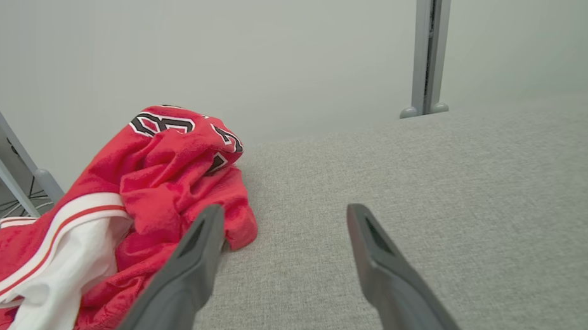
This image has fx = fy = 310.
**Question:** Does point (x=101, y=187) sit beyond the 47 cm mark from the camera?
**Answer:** no

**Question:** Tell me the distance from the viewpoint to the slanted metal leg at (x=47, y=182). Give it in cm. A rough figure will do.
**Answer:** 85 cm

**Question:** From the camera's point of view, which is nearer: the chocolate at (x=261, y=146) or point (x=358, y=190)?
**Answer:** not in view

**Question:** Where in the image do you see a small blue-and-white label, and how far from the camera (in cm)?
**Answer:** no small blue-and-white label visible

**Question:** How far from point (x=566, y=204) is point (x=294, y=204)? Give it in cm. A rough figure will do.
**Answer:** 21 cm

